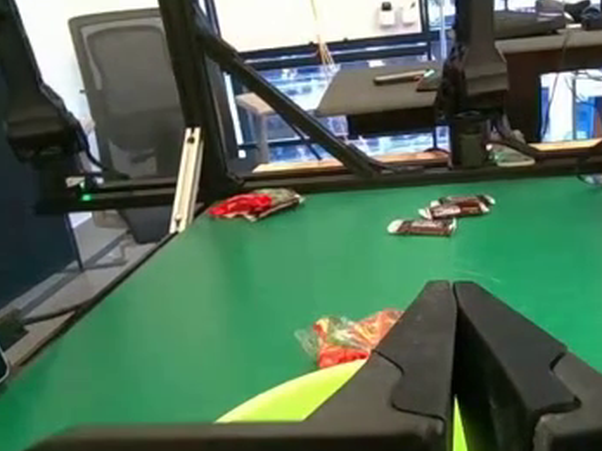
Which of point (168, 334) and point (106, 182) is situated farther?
point (106, 182)

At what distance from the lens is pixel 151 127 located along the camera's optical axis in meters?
3.184

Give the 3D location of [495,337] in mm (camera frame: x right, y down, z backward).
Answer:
(27, 16, -76)

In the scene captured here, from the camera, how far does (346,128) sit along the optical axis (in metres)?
1.074

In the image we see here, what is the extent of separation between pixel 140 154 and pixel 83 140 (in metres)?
2.417

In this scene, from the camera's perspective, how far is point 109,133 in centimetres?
324.1

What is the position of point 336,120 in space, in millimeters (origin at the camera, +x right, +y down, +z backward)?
(72, -207, -1102)

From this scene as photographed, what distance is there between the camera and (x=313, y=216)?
698mm

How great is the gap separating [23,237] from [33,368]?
2.372m

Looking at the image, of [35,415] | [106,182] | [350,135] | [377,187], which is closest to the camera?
[35,415]

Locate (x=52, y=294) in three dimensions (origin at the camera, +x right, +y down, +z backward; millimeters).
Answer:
(-1042, 294, -2650)

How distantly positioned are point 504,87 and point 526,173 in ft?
0.383

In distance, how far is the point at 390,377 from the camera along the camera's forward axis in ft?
0.217

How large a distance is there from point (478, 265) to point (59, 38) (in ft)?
10.758

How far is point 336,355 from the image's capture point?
1.292 ft

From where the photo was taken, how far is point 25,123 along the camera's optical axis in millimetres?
837

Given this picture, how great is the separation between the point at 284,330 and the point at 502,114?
1.446ft

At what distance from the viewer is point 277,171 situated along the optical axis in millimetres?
834

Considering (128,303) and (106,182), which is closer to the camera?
(128,303)

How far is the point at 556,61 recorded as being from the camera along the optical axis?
0.967m

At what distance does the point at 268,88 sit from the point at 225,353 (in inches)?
16.17

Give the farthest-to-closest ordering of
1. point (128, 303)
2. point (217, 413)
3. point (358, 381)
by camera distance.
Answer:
point (128, 303)
point (217, 413)
point (358, 381)

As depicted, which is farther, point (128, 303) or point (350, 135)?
point (350, 135)
